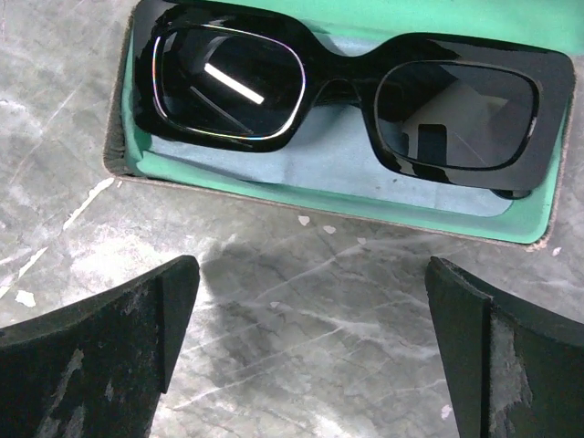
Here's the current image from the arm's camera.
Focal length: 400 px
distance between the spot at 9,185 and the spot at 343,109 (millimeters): 143
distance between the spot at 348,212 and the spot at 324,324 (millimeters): 46
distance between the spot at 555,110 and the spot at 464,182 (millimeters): 36
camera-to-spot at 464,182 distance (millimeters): 127
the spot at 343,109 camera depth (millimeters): 151
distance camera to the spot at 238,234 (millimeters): 161
